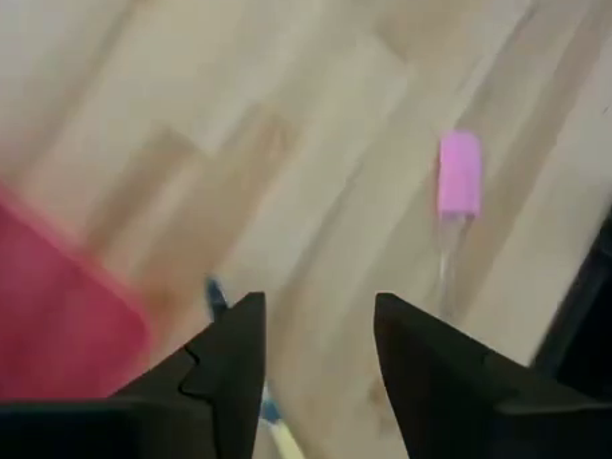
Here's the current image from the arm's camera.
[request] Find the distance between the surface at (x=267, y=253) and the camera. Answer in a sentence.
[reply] It's about 11.7 inches away.
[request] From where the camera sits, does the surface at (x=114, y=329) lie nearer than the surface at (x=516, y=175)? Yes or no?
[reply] Yes
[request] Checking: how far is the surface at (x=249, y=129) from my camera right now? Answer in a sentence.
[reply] I'd estimate 11.8 inches.
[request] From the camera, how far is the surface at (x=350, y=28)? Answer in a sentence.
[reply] The camera is 12.5 inches from the surface at (x=350, y=28).
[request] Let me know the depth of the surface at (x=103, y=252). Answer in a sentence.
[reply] The surface at (x=103, y=252) sits about 10.9 inches away.
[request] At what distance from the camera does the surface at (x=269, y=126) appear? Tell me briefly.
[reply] About 11.9 inches from the camera.
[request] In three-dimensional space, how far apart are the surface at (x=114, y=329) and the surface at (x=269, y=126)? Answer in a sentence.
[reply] I get 6.8 inches.
